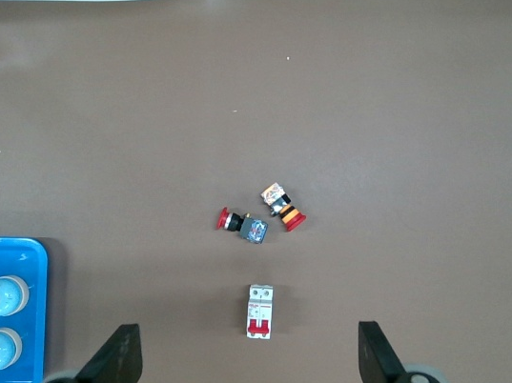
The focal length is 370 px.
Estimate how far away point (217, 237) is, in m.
0.611
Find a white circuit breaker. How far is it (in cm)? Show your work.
Pixel: (262, 293)
Opposite edges: (258, 338), (261, 285)
Apparent span = sqrt((261 - 258)^2 + (338 - 285)^2) = 53 px
Actual span: about 7.7 cm
Distance = focal length * actual span / apparent span = 370 * 7.7 / 53 = 53.8 cm
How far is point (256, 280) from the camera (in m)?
0.608
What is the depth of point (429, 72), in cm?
62.2
